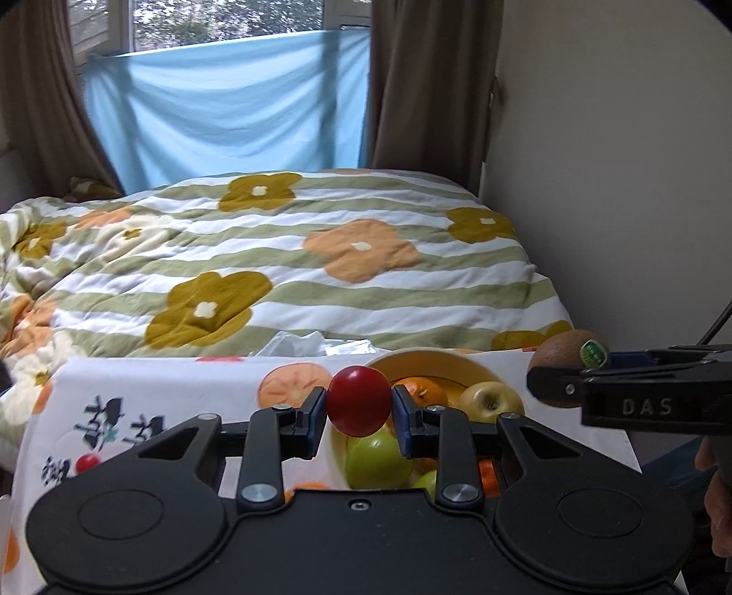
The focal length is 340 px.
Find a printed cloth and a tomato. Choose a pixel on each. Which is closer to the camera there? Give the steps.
Printed cloth: at (137, 389), depth ~ 32.6 cm
Tomato: at (359, 400), depth ~ 13.7 cm
Comparison: 13.7 < 32.6
Closer: tomato
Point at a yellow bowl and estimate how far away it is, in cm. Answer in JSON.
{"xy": [457, 361], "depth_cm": 34.7}
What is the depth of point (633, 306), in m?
0.657
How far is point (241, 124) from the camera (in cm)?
124.1
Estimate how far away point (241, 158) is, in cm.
134.3
